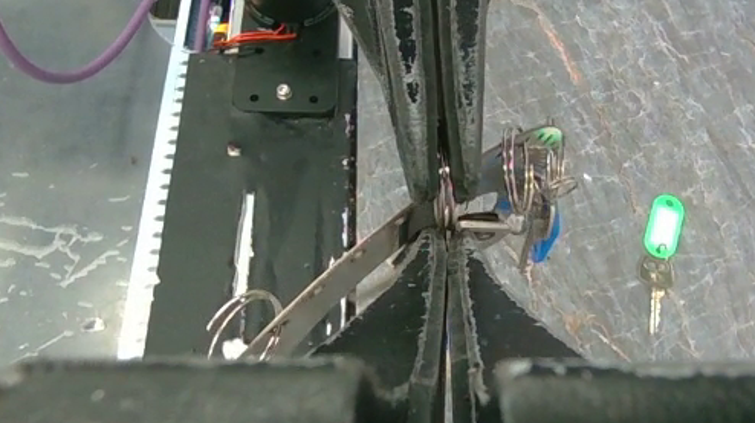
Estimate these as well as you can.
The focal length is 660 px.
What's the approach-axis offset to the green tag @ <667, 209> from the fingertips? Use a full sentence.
Counting only the direction the gripper points, the green tag @ <667, 209> is ahead of the jaw tips by 7.2 inches.
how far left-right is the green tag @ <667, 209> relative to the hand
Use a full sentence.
Taken left-right from the claw, the green tag @ <667, 209> is located 5.8 inches right.
